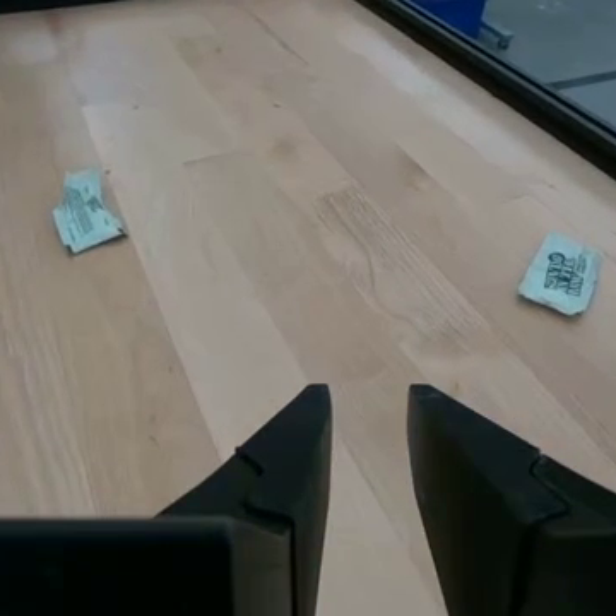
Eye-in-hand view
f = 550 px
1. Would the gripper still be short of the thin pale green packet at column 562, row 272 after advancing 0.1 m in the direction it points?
yep
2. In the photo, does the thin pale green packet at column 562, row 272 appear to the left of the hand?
nope
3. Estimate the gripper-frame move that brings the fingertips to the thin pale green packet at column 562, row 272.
It's 0.121 m right, 0.028 m down and 0.186 m forward in the gripper's frame.
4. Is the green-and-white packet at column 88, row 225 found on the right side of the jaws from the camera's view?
nope
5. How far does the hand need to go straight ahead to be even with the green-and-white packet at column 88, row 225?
0.203 m ahead.
